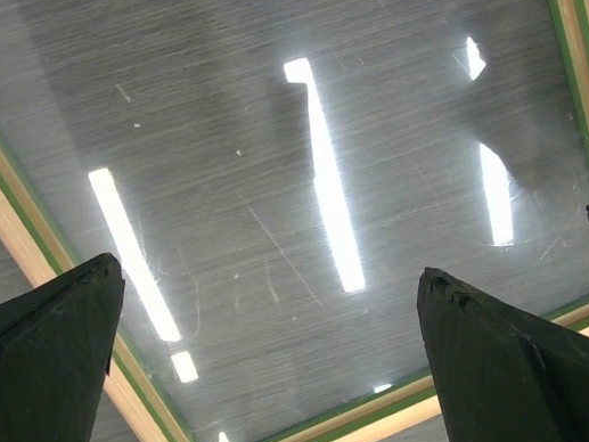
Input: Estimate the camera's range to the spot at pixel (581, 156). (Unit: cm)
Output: 29.4
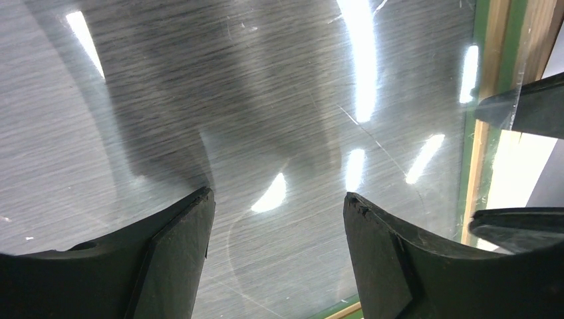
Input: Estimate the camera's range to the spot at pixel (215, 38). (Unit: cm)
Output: 10.8
